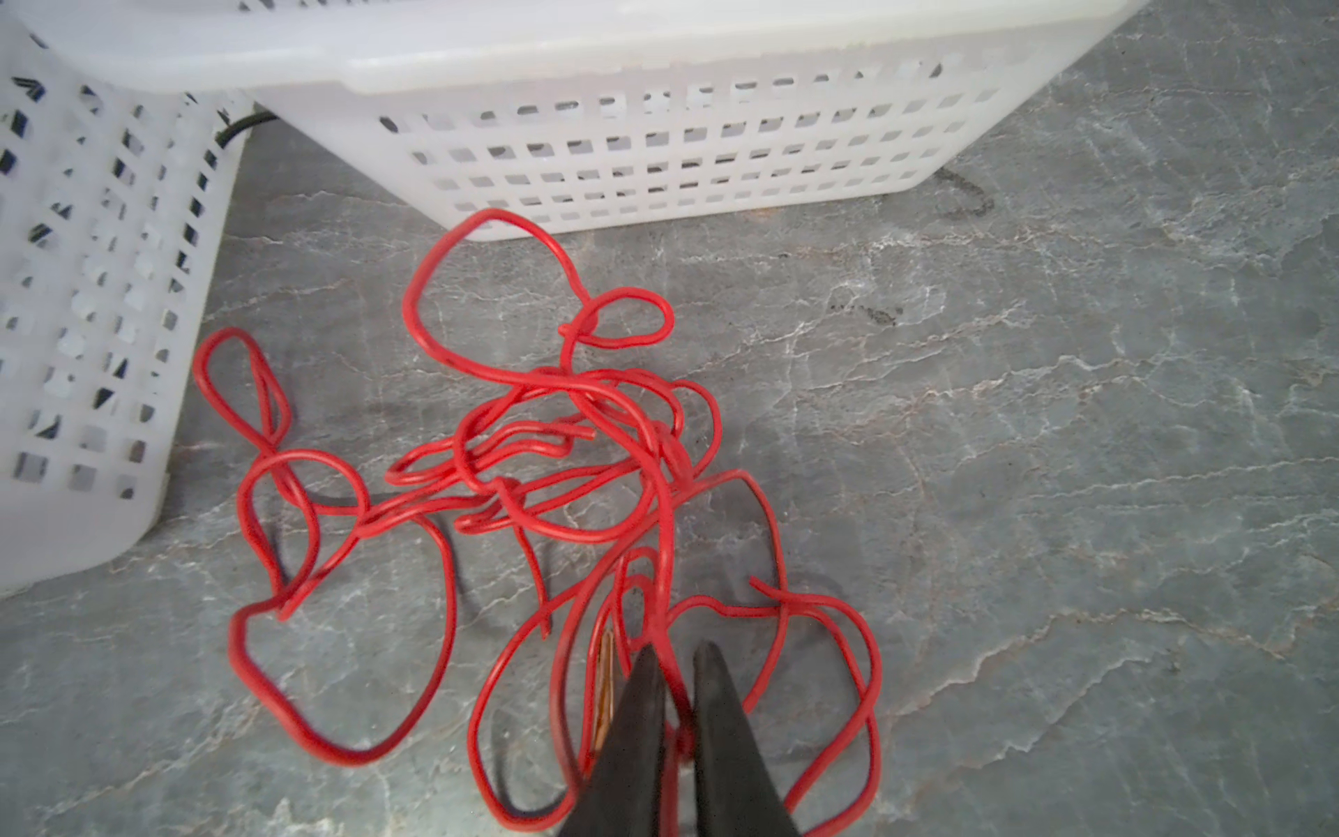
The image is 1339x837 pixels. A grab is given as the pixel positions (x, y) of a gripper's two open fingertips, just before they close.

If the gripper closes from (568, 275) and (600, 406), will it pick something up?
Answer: Yes

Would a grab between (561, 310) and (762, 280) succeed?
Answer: No

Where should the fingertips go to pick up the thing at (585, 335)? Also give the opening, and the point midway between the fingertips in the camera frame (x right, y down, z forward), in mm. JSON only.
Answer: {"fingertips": [[610, 240], [639, 402]], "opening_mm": 63, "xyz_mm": [-19, -29, 172]}

